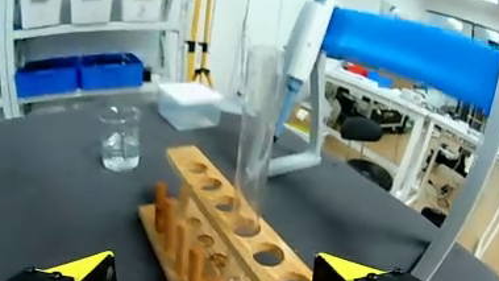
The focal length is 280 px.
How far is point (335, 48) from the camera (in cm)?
30.2
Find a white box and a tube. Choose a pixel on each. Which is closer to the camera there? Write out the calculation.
White box: pixel (92, 1), depth ≈ 131.4 cm
Tube: pixel (265, 62), depth ≈ 14.7 cm
Depths: 14.7 < 131.4
Answer: tube
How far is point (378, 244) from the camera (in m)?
0.30
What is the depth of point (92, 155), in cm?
44.2
